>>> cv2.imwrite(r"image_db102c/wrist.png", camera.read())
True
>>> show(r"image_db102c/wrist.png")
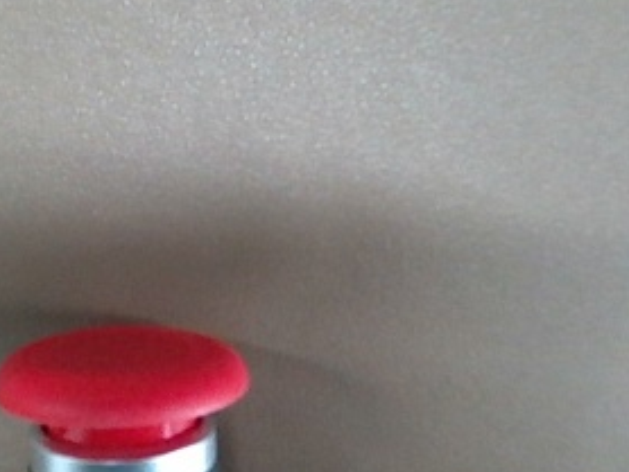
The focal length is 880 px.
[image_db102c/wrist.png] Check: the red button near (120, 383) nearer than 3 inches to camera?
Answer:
no
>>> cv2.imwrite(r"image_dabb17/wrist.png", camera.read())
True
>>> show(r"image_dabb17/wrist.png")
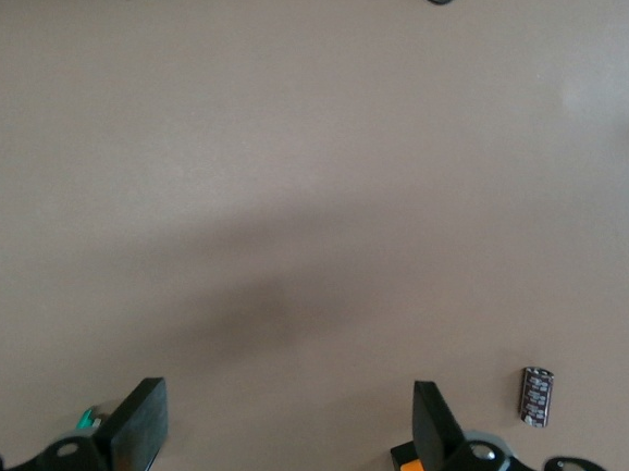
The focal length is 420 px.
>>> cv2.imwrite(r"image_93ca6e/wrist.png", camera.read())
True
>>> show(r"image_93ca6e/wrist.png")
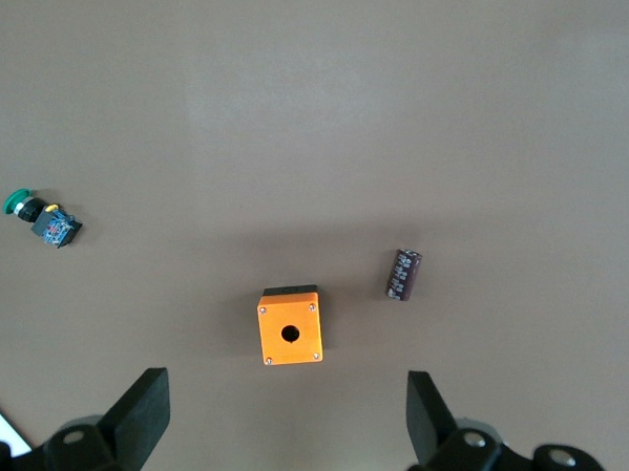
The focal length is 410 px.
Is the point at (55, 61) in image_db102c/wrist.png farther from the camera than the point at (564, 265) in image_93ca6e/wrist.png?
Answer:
no
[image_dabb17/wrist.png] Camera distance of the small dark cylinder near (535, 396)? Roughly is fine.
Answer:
19 inches
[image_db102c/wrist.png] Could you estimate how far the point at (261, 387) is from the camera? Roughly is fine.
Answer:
6 inches
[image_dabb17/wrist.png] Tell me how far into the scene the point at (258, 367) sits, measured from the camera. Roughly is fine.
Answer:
17 inches
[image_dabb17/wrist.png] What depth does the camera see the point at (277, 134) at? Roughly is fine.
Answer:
16 inches
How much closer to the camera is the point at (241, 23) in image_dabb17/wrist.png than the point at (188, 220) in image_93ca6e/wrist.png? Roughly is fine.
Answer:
5 inches
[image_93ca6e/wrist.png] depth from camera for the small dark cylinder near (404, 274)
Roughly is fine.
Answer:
20 inches
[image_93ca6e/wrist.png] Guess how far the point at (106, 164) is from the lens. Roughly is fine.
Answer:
20 inches
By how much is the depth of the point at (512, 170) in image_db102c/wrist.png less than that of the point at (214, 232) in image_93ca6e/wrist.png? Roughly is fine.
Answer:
15 inches
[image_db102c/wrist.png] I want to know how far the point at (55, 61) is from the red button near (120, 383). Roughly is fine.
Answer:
2 inches
